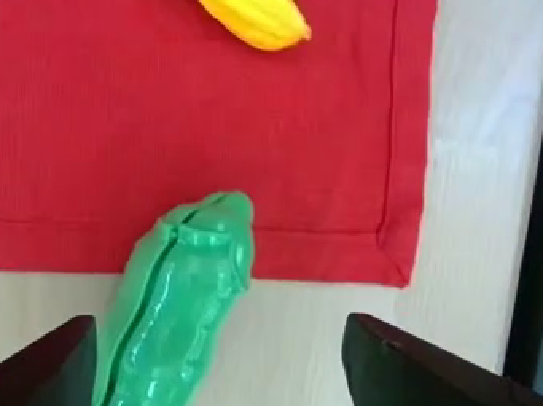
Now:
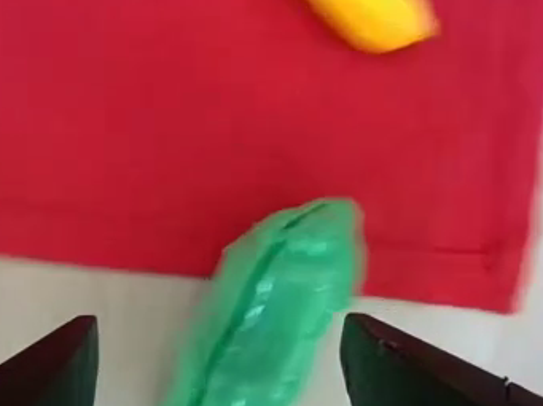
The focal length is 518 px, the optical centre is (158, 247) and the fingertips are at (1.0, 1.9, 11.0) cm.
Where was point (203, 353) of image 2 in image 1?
[114, 343]
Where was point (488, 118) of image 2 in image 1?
[374, 108]
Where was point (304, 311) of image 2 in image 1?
[205, 296]
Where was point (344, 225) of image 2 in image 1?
[240, 216]
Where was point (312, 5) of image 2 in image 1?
[203, 4]
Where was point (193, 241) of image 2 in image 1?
[101, 239]
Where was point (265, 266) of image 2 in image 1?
[162, 260]
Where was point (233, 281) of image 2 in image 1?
[139, 274]
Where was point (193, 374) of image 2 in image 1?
[108, 363]
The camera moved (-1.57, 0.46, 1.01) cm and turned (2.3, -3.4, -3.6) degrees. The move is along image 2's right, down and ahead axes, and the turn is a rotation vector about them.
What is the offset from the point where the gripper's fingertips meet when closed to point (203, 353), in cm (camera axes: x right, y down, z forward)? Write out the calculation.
Match in image 1: (114, 343)
Lens distortion: small
With the camera's turn undone = (114, 343) rotated by (-2.3, 3.4, 3.6) degrees = (138, 362)
Shift in x = 138 - 203 = -65 px
Pixels from centre = 138 - 158 = -20 px
Depth = (focal length * move right - pixels from centre * move ahead) / shift = (518 * (-1.57) - (-20) * 1.01) / (-65) = (-813.26 - (-20.2)) / (-65) = -793.06 / (-65) = 12.2 cm
Right of the camera = (x - centre x) * depth / focal length = (203 - 158) * 12.2 / 518 = 1.1 cm
Down from the camera = (y - centre y) * depth / focal length = (353 - 247) * 12.2 / 518 = 2.5 cm
Offset = (right, down, depth) - fingertips = (1.1, 2.5, 12.2) - (1.0, 1.9, 11.0) = (0.1, 0.6, 1.2) cm
Between the fingers? maybe
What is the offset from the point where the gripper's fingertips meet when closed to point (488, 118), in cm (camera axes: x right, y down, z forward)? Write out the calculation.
Match in image 1: (374, 108)
Lens distortion: small
With the camera's turn undone = (374, 108) rotated by (-2.3, 3.4, 3.6) degrees = (417, 142)
Shift in x = 417 - 488 = -71 px
Pixels from centre = 417 - 158 = 259 px
Depth = (focal length * move right - pixels from centre * move ahead) / shift = (518 * (-1.57) - 259 * 1.01) / (-71) = (-813.26 - 261.59) / (-71) = -1074.85 / (-71) = 15.1 cm
Right of the camera = (x - centre x) * depth / focal length = (488 - 158) * 15.1 / 518 = 9.6 cm
Down from the camera = (y - centre y) * depth / focal length = (118 - 247) * 15.1 / 518 = -3.8 cm
Offset = (right, down, depth) - fingertips = (9.6, -3.8, 15.1) - (1.0, 1.9, 11.0) = (8.6, -5.7, 4.1) cm
Between the fingers? no
